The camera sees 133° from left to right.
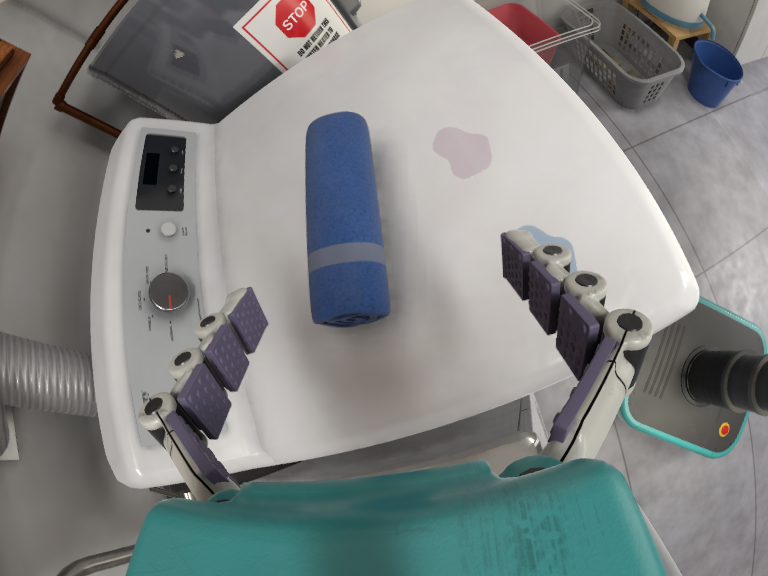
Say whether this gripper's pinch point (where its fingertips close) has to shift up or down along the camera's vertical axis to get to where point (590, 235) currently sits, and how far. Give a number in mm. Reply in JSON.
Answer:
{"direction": "up", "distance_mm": 51}

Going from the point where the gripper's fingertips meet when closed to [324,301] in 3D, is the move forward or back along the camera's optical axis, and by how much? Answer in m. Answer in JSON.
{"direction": "forward", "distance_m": 0.151}

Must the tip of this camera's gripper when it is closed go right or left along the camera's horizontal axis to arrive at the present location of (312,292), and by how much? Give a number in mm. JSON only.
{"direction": "left", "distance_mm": 65}

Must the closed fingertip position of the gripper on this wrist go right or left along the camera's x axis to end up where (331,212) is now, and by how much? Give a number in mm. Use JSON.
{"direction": "left", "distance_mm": 48}

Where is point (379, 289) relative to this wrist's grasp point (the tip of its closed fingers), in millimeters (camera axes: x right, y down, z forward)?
(-1, 5, 156)

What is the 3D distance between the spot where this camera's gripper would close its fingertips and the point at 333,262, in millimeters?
162

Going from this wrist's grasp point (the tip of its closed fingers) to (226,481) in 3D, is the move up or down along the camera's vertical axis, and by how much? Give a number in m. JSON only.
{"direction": "down", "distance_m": 0.052}

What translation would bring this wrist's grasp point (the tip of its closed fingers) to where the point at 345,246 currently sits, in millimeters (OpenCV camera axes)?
(-33, -35, 157)

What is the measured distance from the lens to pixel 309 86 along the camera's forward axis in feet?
1.618

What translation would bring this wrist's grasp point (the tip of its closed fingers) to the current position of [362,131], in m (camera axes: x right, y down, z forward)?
(-0.021, -0.177, 0.203)

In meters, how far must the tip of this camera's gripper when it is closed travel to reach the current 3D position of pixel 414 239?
0.226

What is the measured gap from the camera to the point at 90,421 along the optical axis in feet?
1.357

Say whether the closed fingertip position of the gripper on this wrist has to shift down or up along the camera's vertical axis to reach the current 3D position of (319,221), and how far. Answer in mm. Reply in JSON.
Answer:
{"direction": "up", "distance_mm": 62}

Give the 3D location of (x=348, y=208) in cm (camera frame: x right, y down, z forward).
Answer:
(-3.5, -7.8, 31.7)

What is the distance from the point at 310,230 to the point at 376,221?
6.7 centimetres

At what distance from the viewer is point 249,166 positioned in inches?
19.84

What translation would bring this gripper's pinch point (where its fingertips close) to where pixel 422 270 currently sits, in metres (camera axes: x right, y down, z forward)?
(0.045, -0.015, 0.207)

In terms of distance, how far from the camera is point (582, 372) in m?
0.085

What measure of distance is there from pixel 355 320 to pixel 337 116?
0.234m

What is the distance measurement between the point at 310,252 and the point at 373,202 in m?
0.082
